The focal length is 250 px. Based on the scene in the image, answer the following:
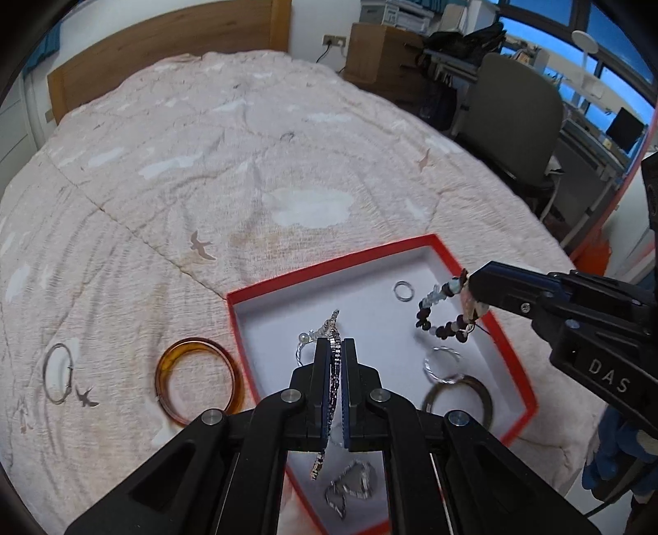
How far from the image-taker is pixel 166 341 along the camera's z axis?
177 millimetres

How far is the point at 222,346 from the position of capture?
18.6cm

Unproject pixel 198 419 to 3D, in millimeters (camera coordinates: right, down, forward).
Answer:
(-42, 43, 62)

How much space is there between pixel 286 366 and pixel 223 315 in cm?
6.9

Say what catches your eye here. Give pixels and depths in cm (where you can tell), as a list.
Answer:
- red-rimmed white tray (499, 338): 18.9 cm
- amber bangle (198, 381)
- silver chain necklace (329, 329)
- pink quilt (247, 165): 33.6 cm
- thin silver hoop (60, 373)
- office chair (514, 119): 59.5 cm

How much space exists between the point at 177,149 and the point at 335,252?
0.38 metres

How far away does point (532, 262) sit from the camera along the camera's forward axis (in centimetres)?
27.6

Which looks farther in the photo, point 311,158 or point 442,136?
point 442,136

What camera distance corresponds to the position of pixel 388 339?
0.21 meters

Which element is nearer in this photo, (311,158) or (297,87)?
(311,158)

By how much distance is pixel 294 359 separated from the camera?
0.19 meters

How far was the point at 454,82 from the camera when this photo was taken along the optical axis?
1080 mm

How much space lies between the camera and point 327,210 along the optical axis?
287mm

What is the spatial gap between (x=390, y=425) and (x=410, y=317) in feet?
0.55

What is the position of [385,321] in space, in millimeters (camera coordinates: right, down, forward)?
(45, 36, 220)

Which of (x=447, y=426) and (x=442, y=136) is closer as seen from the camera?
(x=447, y=426)

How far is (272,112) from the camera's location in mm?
482

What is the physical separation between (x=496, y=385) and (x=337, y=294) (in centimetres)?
18.1
